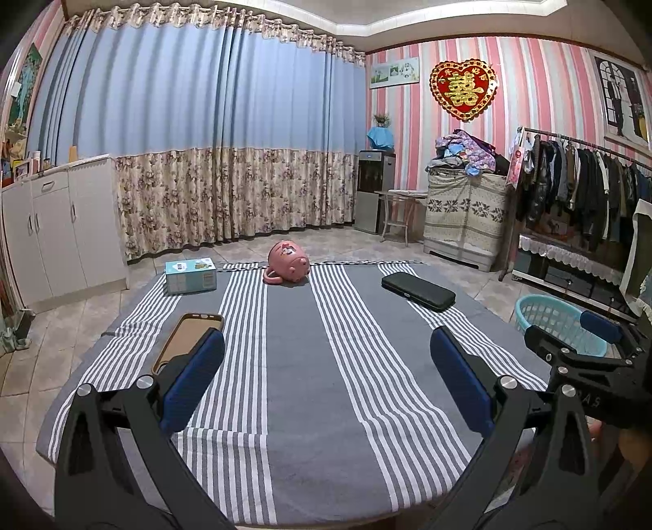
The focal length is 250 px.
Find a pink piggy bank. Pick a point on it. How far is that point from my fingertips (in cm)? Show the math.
Where the fingertips would meet: pixel (325, 325), depth ≈ 13.1 cm
Pink piggy bank: pixel (288, 267), depth ≈ 50.4 cm
Ahead = object depth - fingertip depth = 50.4 - 13.1 = 37.3 cm
Right of the fingertips ≈ -7.4 cm
Down from the fingertips ≈ -1.9 cm
Total distance = sqrt(ahead^2 + right^2 + down^2) = sqrt(37.3^2 + (-7.4)^2 + (-1.9)^2) = 38.1 cm
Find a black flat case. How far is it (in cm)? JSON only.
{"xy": [418, 285], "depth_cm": 49.6}
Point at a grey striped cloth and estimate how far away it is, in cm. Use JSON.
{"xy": [294, 367], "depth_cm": 29.1}
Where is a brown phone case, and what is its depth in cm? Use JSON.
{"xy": [186, 338], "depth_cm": 30.9}
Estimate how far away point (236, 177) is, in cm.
226.0
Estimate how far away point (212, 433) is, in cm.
17.8
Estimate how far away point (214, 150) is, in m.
2.011
